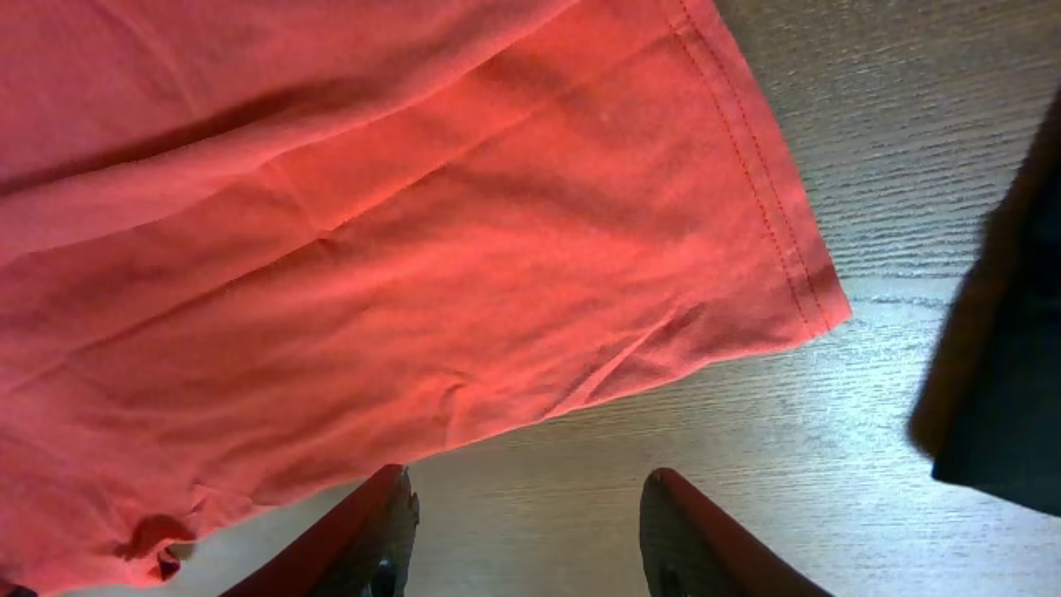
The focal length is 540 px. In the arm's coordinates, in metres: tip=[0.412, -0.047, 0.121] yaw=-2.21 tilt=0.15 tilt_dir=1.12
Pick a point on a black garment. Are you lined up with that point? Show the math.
Black garment: at (1000, 456)
Going straight down, the gripper lands at: (576, 242)
Gap right in the image ≈ 0.162 m
Gap up in the image ≈ -0.067 m
Image right, in the arm's axes = (cos(yaw), sin(yaw)) = (cos(-2.21), sin(-2.21)) = (-0.597, -0.803)
Image up, in the arm's axes = (-sin(yaw), cos(yaw)) = (0.803, -0.597)
Move = gap right × image right + gap up × image up = 0.162 × (-0.597, -0.803) + (-0.067) × (0.803, -0.597) = (-0.151, -0.090) m
Goal = tip + move = (0.412, -0.047) + (-0.151, -0.090) = (0.261, -0.137) m
Distance to move = √((-0.151)² + (-0.090)²) = 0.176 m
Lined up (within 0.02 m)? 0.176 ≥ 0.02, so no
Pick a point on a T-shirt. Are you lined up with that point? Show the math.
T-shirt: at (395, 224)
Going straight down, the gripper lands at: (576, 242)
Gap right in the image ≈ -0.073 m
Gap up in the image ≈ 0.003 m
Image right, in the arm's axes = (cos(yaw), sin(yaw)) = (cos(-2.21), sin(-2.21)) = (-0.597, -0.803)
Image up, in the arm's axes = (-sin(yaw), cos(yaw)) = (0.803, -0.597)
Move = gap right × image right + gap up × image up = -0.073 × (-0.597, -0.803) + 0.003 × (0.803, -0.597) = (0.046, 0.057) m
Goal = tip + move = (0.412, -0.047) + (0.046, 0.057) = (0.458, 0.010) m
Distance to move = √(0.046² + 0.057²) = 0.073 m
Lined up (within 0.02 m)? 0.073 ≥ 0.02, so no
